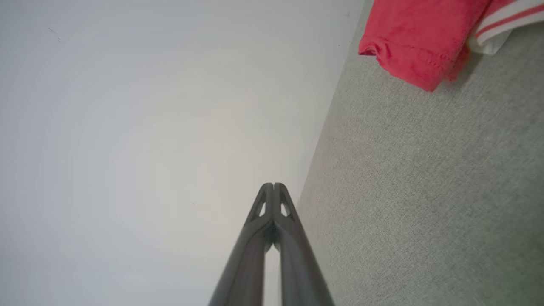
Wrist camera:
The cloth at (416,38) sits 13.6 centimetres from the camera.
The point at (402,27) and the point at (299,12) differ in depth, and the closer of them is the point at (402,27).
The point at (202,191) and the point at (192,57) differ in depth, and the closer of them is the point at (192,57).
